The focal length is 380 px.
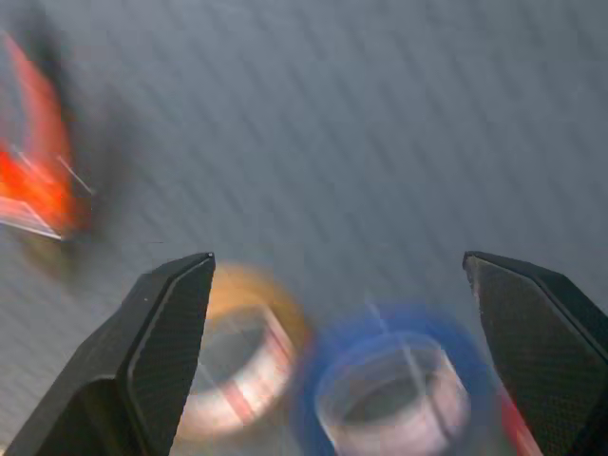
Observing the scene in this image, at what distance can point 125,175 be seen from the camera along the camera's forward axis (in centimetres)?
20.2

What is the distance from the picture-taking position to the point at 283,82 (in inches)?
7.09

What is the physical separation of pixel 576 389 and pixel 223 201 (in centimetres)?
17.2

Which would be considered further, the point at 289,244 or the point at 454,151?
the point at 289,244

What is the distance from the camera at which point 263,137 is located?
0.190 meters

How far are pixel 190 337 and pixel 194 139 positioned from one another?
135 mm

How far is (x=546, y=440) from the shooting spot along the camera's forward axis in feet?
0.229

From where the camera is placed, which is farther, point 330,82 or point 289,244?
point 289,244

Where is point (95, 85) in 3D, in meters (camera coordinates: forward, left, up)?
(0.187, 0.103, 0.072)

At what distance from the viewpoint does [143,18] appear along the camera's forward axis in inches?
6.95

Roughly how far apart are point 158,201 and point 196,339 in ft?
0.452

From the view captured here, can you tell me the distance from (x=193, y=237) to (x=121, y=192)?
4.6 centimetres

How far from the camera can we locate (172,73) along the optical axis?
183mm

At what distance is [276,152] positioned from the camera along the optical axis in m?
0.192

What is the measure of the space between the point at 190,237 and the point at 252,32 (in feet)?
0.368

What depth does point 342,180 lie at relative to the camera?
0.638ft

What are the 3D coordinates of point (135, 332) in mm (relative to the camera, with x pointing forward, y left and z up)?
(62, 28, -17)

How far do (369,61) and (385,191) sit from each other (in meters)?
0.064

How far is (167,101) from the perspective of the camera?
0.615ft

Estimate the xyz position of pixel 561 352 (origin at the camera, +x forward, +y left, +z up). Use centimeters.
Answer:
(6.6, -4.7, -2.2)

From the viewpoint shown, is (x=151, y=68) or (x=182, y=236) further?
(x=182, y=236)
